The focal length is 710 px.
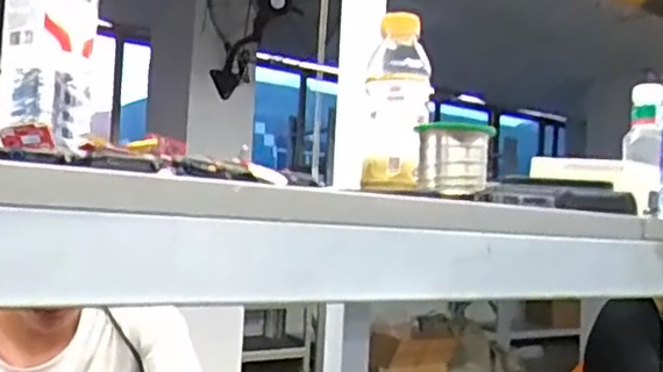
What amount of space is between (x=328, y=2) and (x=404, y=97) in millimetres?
292

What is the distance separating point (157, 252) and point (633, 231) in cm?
33.6

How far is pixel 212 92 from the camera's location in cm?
269.9

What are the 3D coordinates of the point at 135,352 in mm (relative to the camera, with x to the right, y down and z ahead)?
(-289, 246, 1048)

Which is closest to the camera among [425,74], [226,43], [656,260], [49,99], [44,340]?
[656,260]

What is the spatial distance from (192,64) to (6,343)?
6.086 feet

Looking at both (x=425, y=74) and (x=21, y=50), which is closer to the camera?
(x=21, y=50)

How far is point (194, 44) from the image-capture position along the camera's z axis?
264.6 centimetres

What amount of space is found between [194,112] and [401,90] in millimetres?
2134

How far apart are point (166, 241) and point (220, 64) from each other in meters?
2.425

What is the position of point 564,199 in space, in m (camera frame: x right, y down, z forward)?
(0.174, 0.010, 0.526)

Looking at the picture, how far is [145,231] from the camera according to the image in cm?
30.4

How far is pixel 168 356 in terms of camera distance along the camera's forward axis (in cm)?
103.4

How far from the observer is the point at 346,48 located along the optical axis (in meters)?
0.865

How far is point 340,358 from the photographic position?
82.4cm

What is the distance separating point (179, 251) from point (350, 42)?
23.41 inches

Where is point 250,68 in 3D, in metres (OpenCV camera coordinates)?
(-0.301, -0.439, 2.651)

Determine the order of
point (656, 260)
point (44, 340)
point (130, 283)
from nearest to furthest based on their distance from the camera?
1. point (130, 283)
2. point (656, 260)
3. point (44, 340)

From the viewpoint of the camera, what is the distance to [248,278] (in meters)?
0.322

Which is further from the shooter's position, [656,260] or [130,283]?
[656,260]

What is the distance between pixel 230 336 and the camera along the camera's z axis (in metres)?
2.724

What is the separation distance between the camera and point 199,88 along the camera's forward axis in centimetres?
270.8

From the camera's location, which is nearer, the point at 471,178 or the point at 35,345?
the point at 471,178
